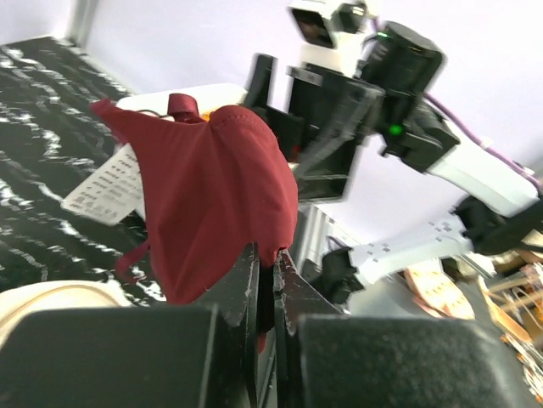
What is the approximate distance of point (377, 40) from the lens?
328mm

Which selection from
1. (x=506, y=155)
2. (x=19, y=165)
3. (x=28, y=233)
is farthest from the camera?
(x=506, y=155)

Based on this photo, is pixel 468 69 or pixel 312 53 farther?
pixel 468 69

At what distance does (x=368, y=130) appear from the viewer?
279mm

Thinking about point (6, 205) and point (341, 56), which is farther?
point (6, 205)

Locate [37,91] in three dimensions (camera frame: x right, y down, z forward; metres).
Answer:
(-0.445, -0.219, 0.619)

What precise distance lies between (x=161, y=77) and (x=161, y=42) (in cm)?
8.4

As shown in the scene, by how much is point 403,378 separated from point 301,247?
2.559 feet

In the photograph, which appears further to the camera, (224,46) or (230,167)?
(224,46)

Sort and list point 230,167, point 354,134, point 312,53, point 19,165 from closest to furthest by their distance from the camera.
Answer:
1. point 230,167
2. point 354,134
3. point 312,53
4. point 19,165

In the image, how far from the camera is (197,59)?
78.1 cm

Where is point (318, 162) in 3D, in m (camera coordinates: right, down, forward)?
(0.039, -0.038, 0.284)

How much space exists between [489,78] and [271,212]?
736mm

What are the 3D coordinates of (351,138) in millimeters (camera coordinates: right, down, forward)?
(67, -58, 280)

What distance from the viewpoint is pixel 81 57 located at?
75.0cm

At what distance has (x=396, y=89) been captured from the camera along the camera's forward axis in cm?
33.4

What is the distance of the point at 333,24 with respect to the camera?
10.54 inches

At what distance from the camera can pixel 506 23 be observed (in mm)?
603

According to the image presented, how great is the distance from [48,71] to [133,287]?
49.3 cm

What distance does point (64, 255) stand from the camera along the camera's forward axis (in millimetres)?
472

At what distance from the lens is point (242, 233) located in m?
0.14

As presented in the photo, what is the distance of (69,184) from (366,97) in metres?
0.50

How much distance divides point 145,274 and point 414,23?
67.4 centimetres
